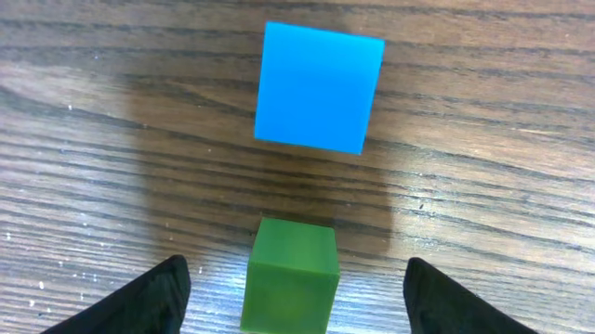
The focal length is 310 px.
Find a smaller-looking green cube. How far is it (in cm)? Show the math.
Location: (292, 276)
Edges: (246, 273), (337, 285)
Size in the image = √((337 - 246)² + (285 - 273)²) = 92 px
Real size ≈ 2.5 cm
Distance from the camera = focal length × real size / size in the image = 310 × 2.5 / 92 = 8.4 cm
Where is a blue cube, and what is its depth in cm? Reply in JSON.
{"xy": [319, 85], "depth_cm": 6.7}
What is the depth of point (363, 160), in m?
0.100
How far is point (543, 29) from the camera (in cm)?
8.6
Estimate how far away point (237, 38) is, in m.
0.089
